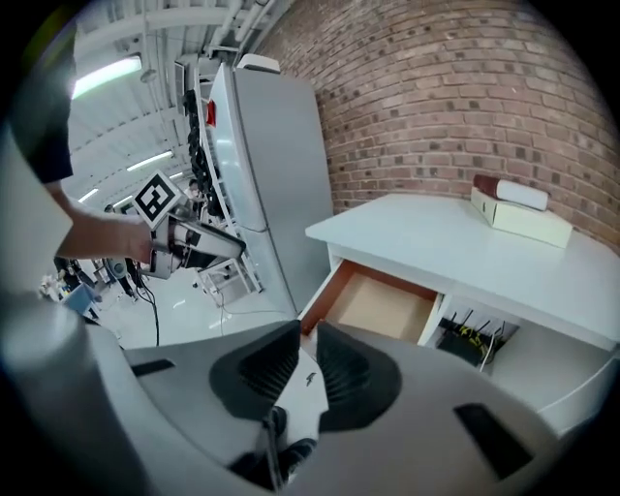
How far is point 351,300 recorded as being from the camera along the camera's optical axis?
1.515 ft

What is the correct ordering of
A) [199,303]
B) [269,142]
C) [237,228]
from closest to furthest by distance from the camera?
[269,142]
[237,228]
[199,303]

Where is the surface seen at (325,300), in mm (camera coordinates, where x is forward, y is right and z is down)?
(437, 39, 164)

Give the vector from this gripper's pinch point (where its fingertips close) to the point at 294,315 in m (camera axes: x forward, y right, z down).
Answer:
(0.877, -0.117, 0.428)

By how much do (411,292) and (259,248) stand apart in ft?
2.48

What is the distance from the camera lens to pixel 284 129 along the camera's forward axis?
0.61 metres

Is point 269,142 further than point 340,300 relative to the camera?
Yes

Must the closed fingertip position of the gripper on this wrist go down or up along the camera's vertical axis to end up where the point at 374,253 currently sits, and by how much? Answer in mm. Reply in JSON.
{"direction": "up", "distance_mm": 44}

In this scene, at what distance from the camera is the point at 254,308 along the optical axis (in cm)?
115.4

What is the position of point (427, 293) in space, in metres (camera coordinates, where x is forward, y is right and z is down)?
(0.327, 0.313, 0.122)

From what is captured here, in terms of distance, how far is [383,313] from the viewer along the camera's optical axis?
0.38 meters

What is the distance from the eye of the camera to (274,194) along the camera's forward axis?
68.2cm

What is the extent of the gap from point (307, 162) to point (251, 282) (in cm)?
116.1

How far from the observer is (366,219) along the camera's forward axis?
1.309 feet

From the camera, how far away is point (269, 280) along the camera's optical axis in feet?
3.19

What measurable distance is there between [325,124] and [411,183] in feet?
2.15

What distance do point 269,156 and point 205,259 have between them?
59.5cm

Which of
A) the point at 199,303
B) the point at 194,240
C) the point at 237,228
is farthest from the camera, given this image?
the point at 199,303

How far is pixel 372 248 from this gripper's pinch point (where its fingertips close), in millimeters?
196

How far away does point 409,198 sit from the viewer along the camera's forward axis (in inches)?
22.50

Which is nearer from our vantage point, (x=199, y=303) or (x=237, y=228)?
(x=237, y=228)

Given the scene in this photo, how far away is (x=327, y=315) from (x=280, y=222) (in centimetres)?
50.8

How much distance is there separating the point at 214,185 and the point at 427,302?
1314 mm

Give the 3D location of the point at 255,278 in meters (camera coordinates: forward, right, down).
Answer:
(1.269, -0.522, 0.279)

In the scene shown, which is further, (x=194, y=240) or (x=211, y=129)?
(x=211, y=129)

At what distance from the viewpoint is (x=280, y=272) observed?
2.712 feet

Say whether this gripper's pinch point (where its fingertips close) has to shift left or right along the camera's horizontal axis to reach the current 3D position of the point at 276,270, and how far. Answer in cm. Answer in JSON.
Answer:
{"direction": "left", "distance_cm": 19.7}
